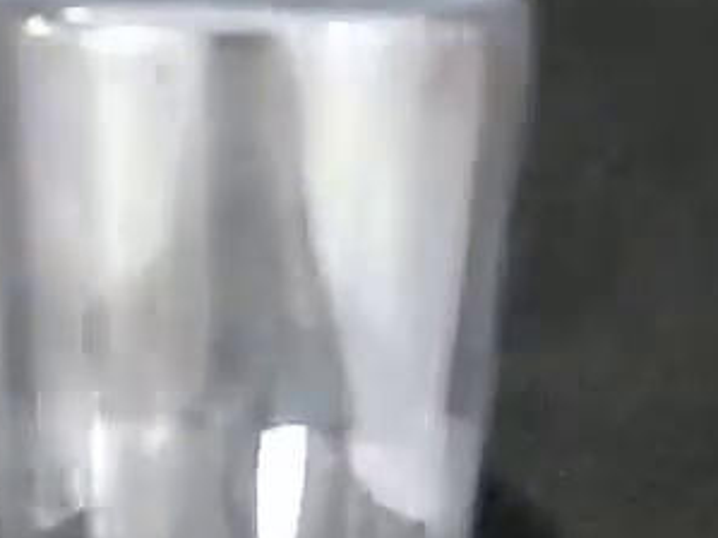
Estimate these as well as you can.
What depth does the camera see point (714, 54) at? Tell me briefly.
Judging by eye, point (714, 54) is 128 millimeters from the camera.
Tell me the distance between the camera and point (563, 435). Tell me briefly.
Judging by eye, point (563, 435) is 144 millimeters from the camera.
Please give distance of point (563, 435) from point (687, 277). Answer in a sentence.
Taking depth into account, point (563, 435) and point (687, 277) are 25 millimeters apart.
Work out how far point (639, 311) is from the camera's viewpoint. Tell me briefly.
The depth at point (639, 311) is 138 millimeters.
Along the viewing direction, how far away is point (678, 104)? Answer in a sentence.
Relative to the camera, point (678, 104) sits at a depth of 129 millimeters.
What is the distance between the camera and point (601, 467)? Tell me briefly.
The distance from the camera to point (601, 467) is 146 millimeters.
Tell me the distance from the viewpoint to point (644, 515). Tell me briefly.
In camera coordinates, point (644, 515) has a depth of 149 millimeters.
